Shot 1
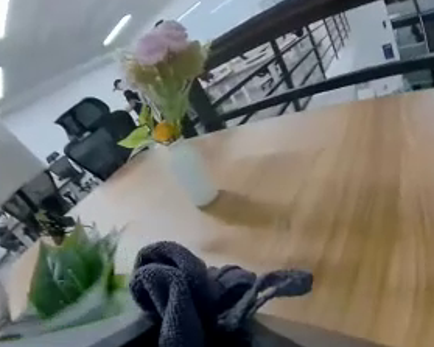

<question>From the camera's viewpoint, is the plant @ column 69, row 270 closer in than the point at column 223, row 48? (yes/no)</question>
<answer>Yes</answer>
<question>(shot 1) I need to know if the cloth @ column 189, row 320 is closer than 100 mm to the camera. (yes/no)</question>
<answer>Yes</answer>
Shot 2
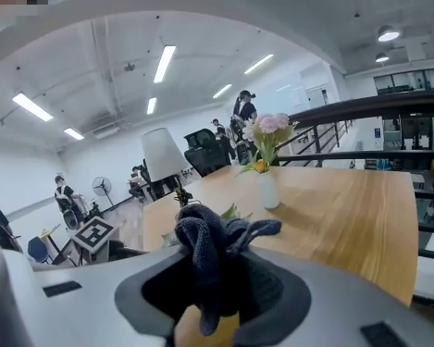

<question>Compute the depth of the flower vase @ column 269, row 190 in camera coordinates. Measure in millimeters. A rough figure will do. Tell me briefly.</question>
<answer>421 mm or so.</answer>
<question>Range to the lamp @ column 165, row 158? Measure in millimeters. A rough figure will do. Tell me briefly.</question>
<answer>465 mm or so.</answer>
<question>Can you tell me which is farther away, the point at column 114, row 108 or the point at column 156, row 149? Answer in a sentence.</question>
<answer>The point at column 114, row 108 is more distant.</answer>
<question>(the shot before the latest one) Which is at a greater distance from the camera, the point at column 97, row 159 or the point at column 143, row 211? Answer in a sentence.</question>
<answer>That would be the point at column 97, row 159.</answer>
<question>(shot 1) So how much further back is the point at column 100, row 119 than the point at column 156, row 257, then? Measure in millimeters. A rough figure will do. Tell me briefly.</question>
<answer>1065 mm.</answer>
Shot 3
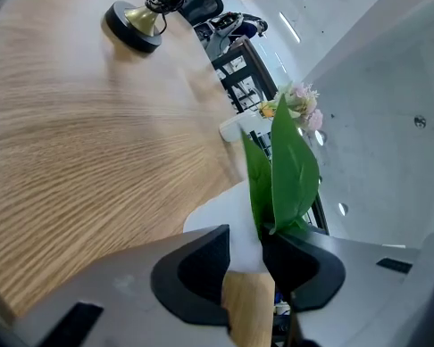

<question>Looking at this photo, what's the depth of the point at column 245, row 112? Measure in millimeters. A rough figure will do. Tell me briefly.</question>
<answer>Estimated at 340 mm.</answer>
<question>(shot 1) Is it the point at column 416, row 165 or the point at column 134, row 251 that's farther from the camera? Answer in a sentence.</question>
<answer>It's the point at column 134, row 251.</answer>
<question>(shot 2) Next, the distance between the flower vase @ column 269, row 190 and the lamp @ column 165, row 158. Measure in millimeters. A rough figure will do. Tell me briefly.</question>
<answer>About 364 mm apart.</answer>
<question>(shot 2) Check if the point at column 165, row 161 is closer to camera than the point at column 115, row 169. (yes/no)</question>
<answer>Yes</answer>
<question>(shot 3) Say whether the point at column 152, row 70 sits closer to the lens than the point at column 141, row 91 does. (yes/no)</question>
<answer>No</answer>
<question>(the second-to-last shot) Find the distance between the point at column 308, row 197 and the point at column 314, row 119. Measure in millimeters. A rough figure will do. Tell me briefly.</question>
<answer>Looks like 394 mm.</answer>
